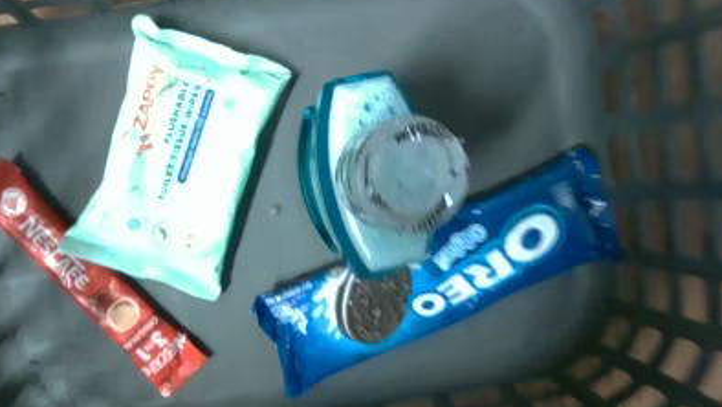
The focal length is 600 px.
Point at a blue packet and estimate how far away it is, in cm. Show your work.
Position in the image: (532, 228)
Edges: (273, 340), (605, 199)
Size in pixels = sqrt((605 - 273)**2 + (340 - 199)**2) = 361 px
Real size ~ 19.5 cm
Distance = focal length * real size / size in pixels = 600 * 19.5 / 361 = 32.4 cm
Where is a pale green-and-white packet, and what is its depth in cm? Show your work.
Position in the image: (151, 231)
Edges: (138, 275), (213, 43)
Size in pixels = sqrt((213 - 138)**2 + (275 - 43)**2) = 244 px
Real size ~ 12.6 cm
Distance = focal length * real size / size in pixels = 600 * 12.6 / 244 = 31.0 cm
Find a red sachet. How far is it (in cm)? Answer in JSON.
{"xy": [162, 351], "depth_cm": 32.8}
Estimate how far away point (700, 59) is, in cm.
25.2
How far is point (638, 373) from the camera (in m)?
0.290
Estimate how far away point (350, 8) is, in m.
0.320
